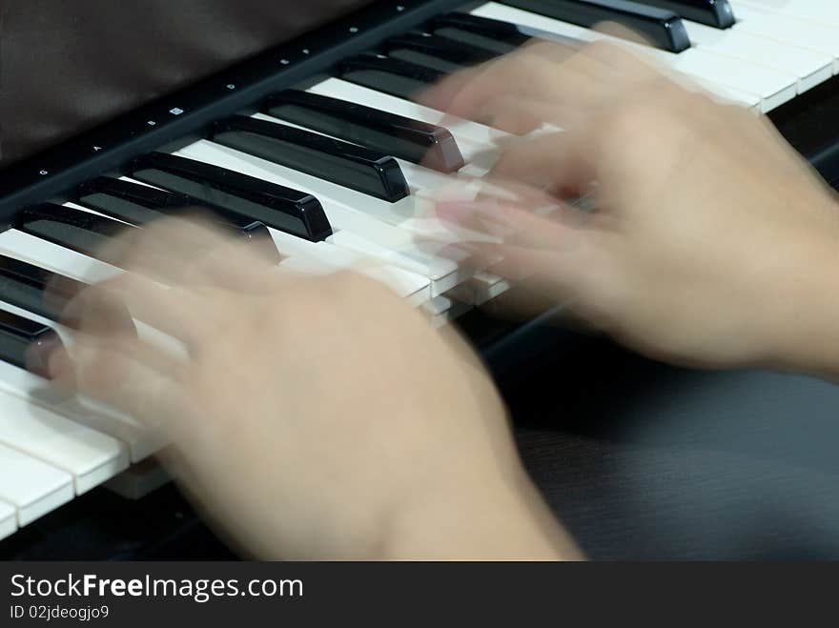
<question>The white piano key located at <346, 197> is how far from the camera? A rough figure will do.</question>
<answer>86cm</answer>
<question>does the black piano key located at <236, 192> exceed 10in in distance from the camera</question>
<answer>yes</answer>
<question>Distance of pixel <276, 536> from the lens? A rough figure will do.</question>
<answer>70cm</answer>
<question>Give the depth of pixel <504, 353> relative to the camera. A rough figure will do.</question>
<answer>83cm</answer>
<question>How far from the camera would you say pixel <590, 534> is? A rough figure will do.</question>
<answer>78cm</answer>
